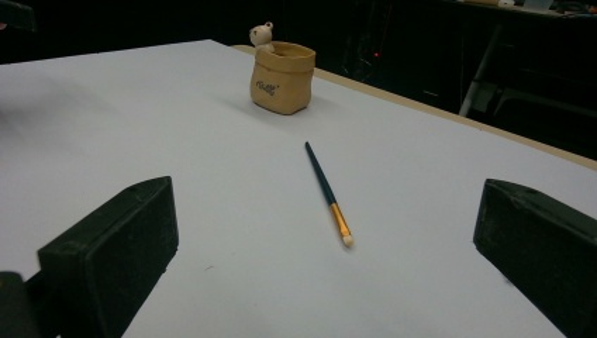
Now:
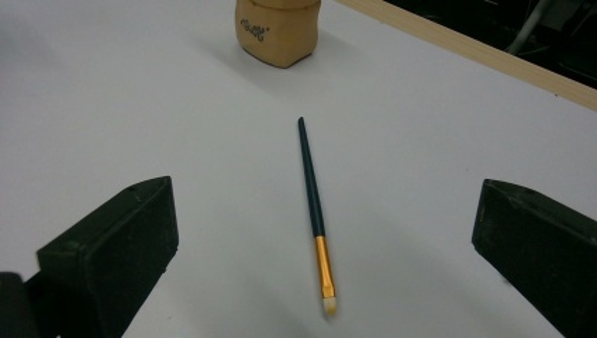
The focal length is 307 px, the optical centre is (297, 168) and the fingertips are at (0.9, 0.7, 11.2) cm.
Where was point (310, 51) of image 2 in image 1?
[306, 104]
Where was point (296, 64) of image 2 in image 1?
[297, 112]
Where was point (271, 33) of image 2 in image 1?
[280, 89]
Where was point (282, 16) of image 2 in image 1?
[288, 77]
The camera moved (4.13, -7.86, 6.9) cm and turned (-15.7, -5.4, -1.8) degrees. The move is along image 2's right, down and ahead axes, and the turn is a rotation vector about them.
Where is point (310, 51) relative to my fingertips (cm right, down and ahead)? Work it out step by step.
In image 1: (306, 104)
Lens distortion: small
With the camera's turn undone = (306, 104) rotated by (15.7, 5.4, 1.8) degrees = (341, 8)
Parallax in y = 8 - 51 = -43 px
Pixels from centre = 8 - 168 = -160 px
Depth = (focal length * move down - pixels from centre * move ahead) / parallax = (307 * (-7.86) - (-160) * 6.9) / (-43) = (-2413.02 - (-1104)) / (-43) = -1309.02 / (-43) = 30.4 cm
Right of the camera = (x - centre x) * depth / focal length = (310 - 297) * 30.4 / 307 = 1.3 cm
Down from the camera = (y - centre y) * depth / focal length = (51 - 168) * 30.4 / 307 = -11.6 cm
From the fingertips = (right, down, depth) - fingertips = (1.3, -11.6, 30.4) - (0.9, 0.7, 11.2) = (0.4, -12.3, 19.2) cm
If I closed now, would that point be between the fingertips? no
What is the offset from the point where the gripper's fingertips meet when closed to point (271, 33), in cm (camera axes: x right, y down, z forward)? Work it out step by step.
In image 1: (280, 89)
Lens distortion: small
With the camera's turn undone = (280, 89) rotated by (15.7, 5.4, 1.8) degrees = (313, -10)
Parallax in y = -10 - 33 = -43 px
Pixels from centre = -10 - 168 = -178 px
Depth = (focal length * move down - pixels from centre * move ahead) / parallax = (307 * (-7.86) - (-178) * 6.9) / (-43) = (-2413.02 - (-1228.2)) / (-43) = -1184.82 / (-43) = 27.6 cm
Right of the camera ≈ -2.4 cm
Down from the camera ≈ -12.3 cm
From the fingertips = (right, down, depth) - fingertips = (-2.4, -12.3, 27.6) - (0.9, 0.7, 11.2) = (-3.3, -13.0, 16.4) cm
If I closed now, would that point be between the fingertips? no
